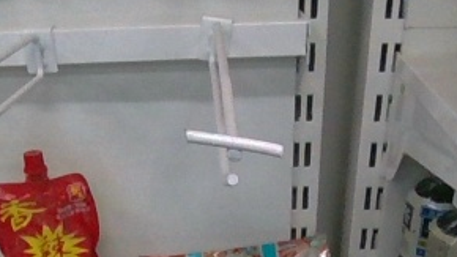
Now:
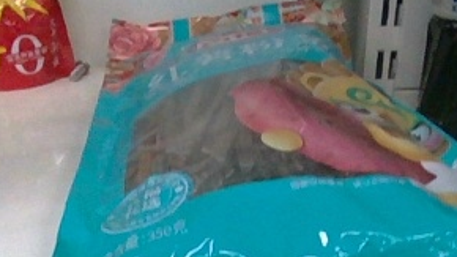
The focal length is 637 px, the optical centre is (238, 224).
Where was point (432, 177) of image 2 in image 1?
out of view
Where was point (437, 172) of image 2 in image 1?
out of view
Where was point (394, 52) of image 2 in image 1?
out of view
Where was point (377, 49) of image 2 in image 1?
out of view
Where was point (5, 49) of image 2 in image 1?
out of view
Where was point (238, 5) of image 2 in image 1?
[242, 238]
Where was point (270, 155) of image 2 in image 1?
out of view
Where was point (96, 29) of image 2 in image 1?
out of view
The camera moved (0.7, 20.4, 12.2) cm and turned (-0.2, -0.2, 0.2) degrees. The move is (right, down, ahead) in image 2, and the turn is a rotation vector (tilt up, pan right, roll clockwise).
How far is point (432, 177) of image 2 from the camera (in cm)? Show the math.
Same point in image 1: out of view, so can't triangulate
Depth ≈ 28.1 cm
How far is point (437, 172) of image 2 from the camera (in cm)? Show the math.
Same point in image 1: out of view, so can't triangulate
Depth ≈ 28.7 cm
